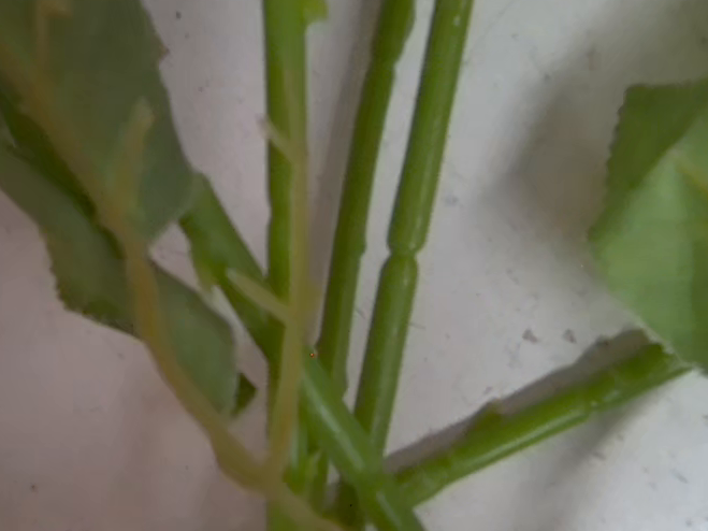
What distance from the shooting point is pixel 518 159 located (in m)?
0.12

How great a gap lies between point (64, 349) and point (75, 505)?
0.03m

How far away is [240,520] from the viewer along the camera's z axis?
12.0 centimetres

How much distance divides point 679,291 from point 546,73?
0.04m

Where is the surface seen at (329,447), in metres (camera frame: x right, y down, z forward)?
(-0.004, 0.025, 0.105)

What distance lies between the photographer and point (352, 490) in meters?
0.11

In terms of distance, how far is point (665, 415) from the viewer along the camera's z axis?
0.12m

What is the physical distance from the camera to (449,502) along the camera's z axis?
0.12m

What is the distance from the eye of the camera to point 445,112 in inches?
4.54

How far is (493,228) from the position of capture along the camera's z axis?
0.12 meters

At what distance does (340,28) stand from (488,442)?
0.217 feet

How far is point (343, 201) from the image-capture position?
11.7 centimetres

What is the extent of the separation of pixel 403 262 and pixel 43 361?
0.07 m

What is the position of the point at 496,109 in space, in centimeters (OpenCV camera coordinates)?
(2.1, -2.2, 11.6)

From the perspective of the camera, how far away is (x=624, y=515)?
0.377 feet

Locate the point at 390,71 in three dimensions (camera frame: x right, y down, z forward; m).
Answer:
(0.005, -0.028, 0.117)
